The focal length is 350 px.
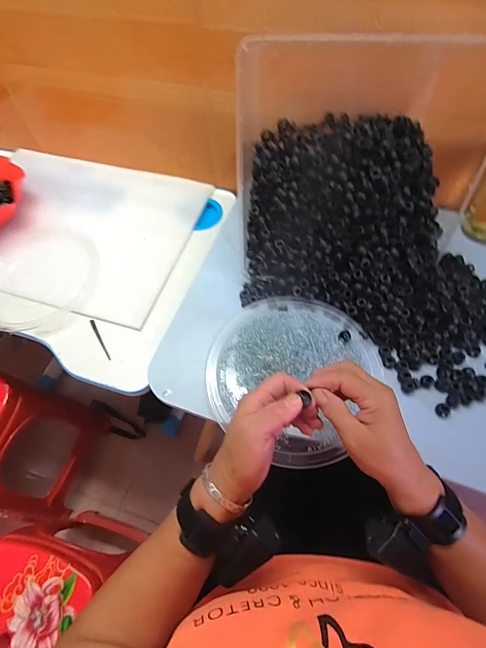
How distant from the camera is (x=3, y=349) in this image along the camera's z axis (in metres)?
1.287

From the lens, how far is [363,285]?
521 millimetres

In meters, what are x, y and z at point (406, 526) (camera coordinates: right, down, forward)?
(0.155, 0.192, 0.334)

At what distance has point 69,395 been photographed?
47.35 inches

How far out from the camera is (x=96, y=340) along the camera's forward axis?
0.608 meters

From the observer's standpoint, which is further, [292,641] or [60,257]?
[60,257]

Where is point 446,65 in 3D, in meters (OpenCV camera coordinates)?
(0.272, -0.347, 0.473)

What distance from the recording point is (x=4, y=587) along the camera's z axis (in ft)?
2.063

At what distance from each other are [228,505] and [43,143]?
0.935 m

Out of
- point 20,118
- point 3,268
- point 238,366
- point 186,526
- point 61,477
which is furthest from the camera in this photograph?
point 61,477

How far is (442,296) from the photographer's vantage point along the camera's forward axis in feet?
1.667

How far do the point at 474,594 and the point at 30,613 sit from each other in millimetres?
689

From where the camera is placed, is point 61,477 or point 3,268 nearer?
point 3,268

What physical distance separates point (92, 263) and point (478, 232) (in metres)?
0.700

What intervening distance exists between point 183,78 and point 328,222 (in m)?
0.376

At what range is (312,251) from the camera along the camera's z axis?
1.739ft

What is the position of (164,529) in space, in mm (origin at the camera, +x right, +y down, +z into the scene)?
(-74, 193, 332)

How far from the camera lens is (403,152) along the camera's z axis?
0.507 meters

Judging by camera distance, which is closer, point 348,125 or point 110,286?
point 348,125

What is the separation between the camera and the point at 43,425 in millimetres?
1192

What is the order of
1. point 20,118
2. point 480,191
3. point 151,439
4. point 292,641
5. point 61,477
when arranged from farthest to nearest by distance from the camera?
1. point 151,439
2. point 61,477
3. point 20,118
4. point 480,191
5. point 292,641

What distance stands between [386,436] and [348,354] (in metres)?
0.175

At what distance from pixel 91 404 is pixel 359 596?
43.41 inches
